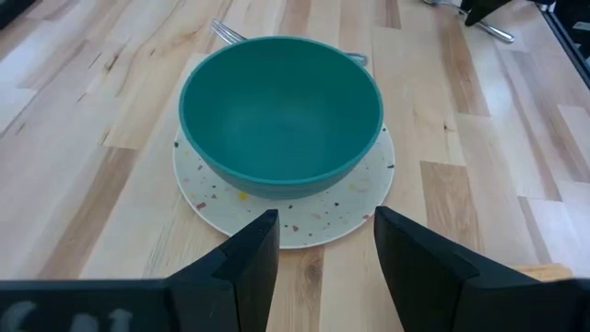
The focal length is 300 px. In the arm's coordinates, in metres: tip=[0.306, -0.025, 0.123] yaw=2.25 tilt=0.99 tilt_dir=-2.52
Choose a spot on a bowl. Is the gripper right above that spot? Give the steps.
Bowl: pixel (282, 111)
Going straight down, the gripper lands at: (296, 303)
Error right in the image ≈ -0.017 m
Error up in the image ≈ 0.167 m
Image right, in the arm's axes = (cos(yaw), sin(yaw)) = (cos(2.25), sin(2.25)) = (-0.628, 0.778)
Image up, in the arm's axes = (-sin(yaw), cos(yaw)) = (-0.778, -0.628)
Move = error right × image right + error up × image up = -0.017 × (-0.628, 0.778) + 0.167 × (-0.778, -0.628) = (-0.119, -0.118) m
Goal = tip + move = (0.306, -0.025) + (-0.119, -0.118) = (0.187, -0.143) m
Length of the move = √((-0.119)² + (-0.118)²) = 0.168 m
Lined up (within 0.02 m)? 0.168 ≥ 0.02, so no
